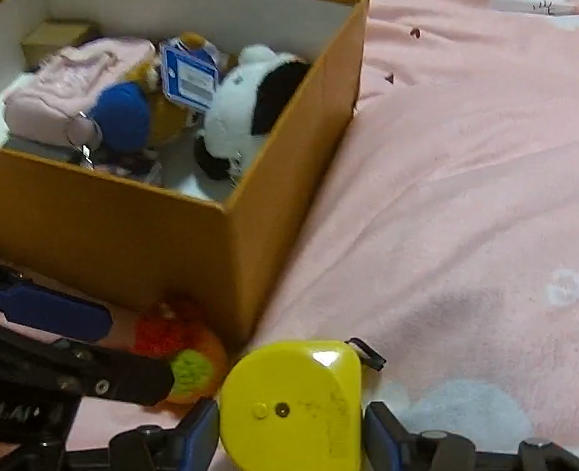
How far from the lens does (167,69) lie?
0.908 feet

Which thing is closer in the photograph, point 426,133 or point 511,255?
point 511,255

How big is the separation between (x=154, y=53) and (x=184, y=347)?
0.25m

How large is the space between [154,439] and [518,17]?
2.036ft

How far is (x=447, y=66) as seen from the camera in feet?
1.33

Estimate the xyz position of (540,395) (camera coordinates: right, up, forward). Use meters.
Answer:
(0.079, -0.048, 0.128)

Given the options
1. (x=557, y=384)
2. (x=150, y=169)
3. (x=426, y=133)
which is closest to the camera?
(x=557, y=384)

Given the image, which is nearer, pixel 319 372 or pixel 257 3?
pixel 319 372

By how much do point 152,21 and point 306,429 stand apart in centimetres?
34.9

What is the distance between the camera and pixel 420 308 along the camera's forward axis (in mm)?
175

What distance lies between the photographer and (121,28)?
0.37 m

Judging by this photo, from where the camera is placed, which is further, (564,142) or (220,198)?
(220,198)

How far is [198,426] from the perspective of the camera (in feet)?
0.36

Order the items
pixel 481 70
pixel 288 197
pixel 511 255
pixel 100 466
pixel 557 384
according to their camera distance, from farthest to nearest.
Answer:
pixel 481 70 → pixel 288 197 → pixel 511 255 → pixel 557 384 → pixel 100 466

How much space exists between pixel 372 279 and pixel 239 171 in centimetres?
12.2

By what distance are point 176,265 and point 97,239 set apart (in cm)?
4.3

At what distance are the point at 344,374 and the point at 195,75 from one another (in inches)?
9.30

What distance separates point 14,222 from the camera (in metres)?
0.23

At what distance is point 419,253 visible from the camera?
0.665 ft

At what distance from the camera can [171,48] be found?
0.28m

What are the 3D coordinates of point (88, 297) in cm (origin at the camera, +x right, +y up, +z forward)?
(-12.1, -3.5, 26.4)

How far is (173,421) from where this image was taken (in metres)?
0.21

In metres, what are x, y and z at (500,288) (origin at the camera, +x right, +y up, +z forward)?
(0.078, -0.018, 0.161)
